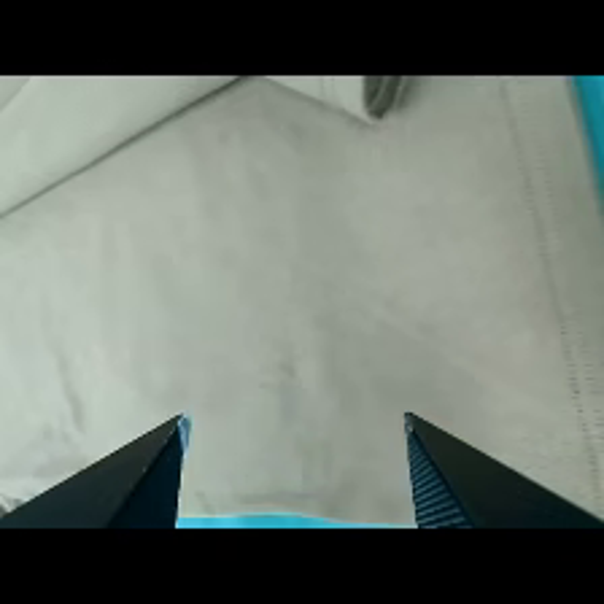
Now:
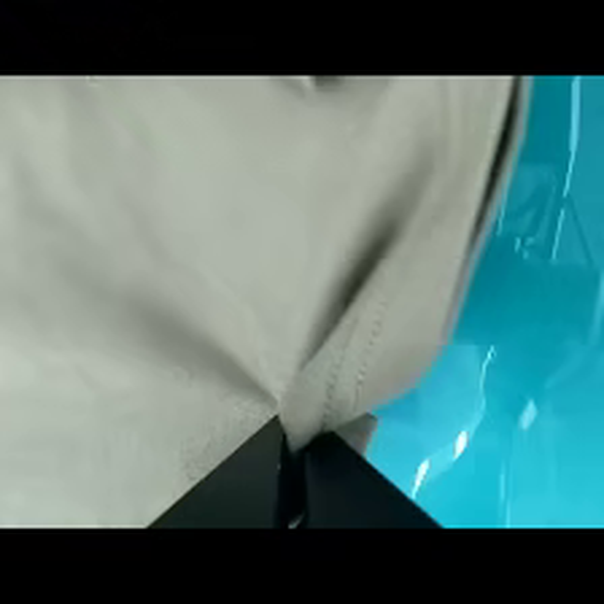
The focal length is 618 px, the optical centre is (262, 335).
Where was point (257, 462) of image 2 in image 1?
on the gripper
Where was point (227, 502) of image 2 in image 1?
on the gripper
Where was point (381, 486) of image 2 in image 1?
on the gripper
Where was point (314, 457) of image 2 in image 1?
on the gripper
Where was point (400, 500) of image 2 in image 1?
on the gripper
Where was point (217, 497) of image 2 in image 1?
on the gripper
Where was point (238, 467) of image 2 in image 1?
on the gripper
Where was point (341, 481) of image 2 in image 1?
on the gripper
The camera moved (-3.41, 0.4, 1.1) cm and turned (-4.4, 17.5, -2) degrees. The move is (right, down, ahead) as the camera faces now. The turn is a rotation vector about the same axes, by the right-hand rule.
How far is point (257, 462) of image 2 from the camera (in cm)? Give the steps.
Same point in image 1: it moves with the camera, so can't triangulate
Estimated depth ≈ 15.5 cm
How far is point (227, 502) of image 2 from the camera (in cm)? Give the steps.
Same point in image 1: it moves with the camera, so can't triangulate
Estimated depth ≈ 13.5 cm
